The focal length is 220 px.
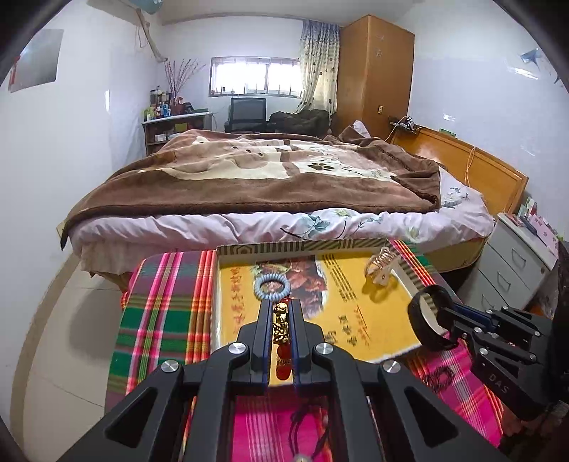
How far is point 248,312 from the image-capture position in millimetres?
289

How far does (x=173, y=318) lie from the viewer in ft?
0.88

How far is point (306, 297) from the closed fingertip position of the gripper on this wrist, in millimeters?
194

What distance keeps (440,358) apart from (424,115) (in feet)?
7.10

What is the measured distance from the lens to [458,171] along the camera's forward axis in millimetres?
1143

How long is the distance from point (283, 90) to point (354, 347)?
9.469ft

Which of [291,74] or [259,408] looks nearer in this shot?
[259,408]

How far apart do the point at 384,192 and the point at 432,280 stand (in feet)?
2.02

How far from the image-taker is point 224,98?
2117 millimetres

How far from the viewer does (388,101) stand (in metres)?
1.61

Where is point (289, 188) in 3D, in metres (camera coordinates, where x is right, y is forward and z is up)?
(0.027, 0.768, 0.218)

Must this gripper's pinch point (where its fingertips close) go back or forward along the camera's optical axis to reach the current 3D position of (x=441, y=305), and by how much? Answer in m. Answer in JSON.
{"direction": "forward", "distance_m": 0.032}

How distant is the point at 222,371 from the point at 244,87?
115.76 inches

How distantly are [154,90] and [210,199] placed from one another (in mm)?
2384

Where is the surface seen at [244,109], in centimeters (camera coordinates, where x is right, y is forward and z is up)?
(-43.9, 216.9, 164.1)

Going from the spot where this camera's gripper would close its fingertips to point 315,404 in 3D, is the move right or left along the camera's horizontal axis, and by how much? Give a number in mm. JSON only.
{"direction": "right", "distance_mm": 38}

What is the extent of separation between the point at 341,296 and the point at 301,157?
1.03 metres

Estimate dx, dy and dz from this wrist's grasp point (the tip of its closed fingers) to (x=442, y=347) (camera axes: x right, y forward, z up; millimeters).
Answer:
(139, 6, -51)

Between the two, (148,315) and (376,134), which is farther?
(376,134)

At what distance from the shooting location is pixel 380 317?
0.29 m

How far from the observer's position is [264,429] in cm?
16.9

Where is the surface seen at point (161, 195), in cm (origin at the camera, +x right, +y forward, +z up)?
(-38.3, 60.6, 17.0)

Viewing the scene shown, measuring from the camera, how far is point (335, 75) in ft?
6.44

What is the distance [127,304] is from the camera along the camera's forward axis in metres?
0.27

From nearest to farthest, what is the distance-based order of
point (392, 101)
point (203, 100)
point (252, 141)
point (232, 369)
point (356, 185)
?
1. point (232, 369)
2. point (356, 185)
3. point (252, 141)
4. point (392, 101)
5. point (203, 100)

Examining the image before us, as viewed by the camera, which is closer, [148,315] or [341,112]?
[148,315]

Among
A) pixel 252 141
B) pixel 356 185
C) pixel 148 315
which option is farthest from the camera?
pixel 252 141
